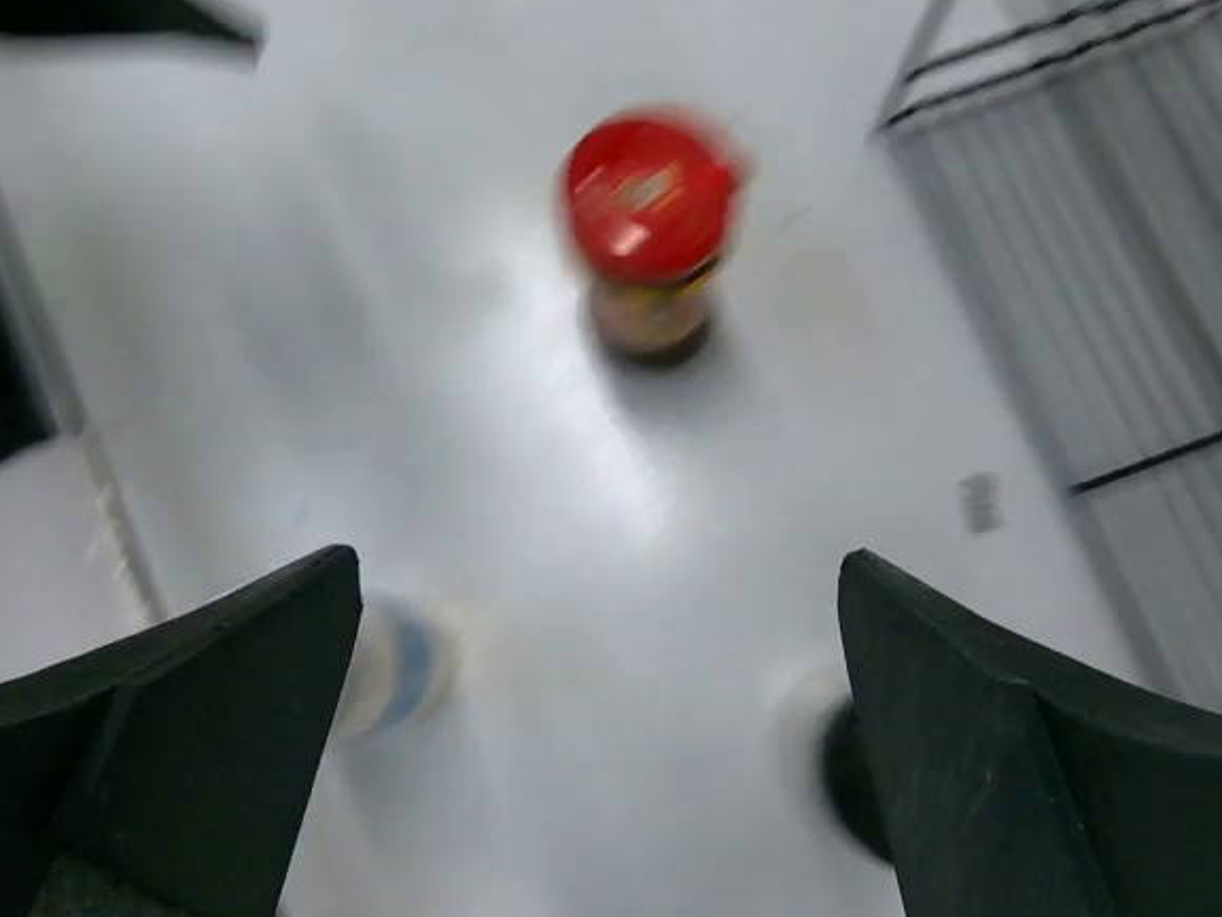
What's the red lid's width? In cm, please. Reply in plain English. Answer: The red lid has a width of 6.0 centimetres.
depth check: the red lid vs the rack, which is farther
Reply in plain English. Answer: Ranking the red lid and the rack by depth, the farther comes out as the rack.
